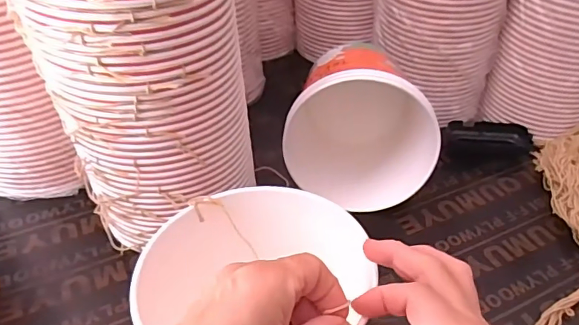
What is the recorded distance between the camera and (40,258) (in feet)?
1.720

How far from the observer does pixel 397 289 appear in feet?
0.881

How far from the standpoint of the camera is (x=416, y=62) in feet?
2.064

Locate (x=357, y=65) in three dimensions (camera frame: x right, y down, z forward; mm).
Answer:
(78, -106, 539)

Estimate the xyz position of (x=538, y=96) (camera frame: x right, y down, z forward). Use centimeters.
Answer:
(32.7, -8.6, 60.6)

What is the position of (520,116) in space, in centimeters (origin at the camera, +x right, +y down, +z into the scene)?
(32.1, -6.3, 63.8)

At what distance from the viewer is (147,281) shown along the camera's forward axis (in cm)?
32.6

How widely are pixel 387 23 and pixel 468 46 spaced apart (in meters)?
0.111

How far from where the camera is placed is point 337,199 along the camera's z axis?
22.99 inches

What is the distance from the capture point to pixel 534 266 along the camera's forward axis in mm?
480

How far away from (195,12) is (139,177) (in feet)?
0.504

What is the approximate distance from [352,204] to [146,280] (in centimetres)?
30.0

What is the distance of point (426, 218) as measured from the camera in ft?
1.776

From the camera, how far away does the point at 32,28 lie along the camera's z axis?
1.249 ft

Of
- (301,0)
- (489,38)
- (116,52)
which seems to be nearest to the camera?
(116,52)

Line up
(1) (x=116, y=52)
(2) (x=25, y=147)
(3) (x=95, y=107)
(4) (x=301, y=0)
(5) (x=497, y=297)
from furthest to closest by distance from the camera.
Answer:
(4) (x=301, y=0) → (2) (x=25, y=147) → (5) (x=497, y=297) → (3) (x=95, y=107) → (1) (x=116, y=52)

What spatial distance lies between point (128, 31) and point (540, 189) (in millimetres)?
487

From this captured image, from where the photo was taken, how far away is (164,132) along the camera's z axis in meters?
0.418

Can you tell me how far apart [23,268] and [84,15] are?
295 millimetres

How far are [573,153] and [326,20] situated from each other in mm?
416

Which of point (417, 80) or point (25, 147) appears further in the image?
point (417, 80)

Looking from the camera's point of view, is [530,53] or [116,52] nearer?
[116,52]

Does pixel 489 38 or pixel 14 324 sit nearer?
pixel 14 324
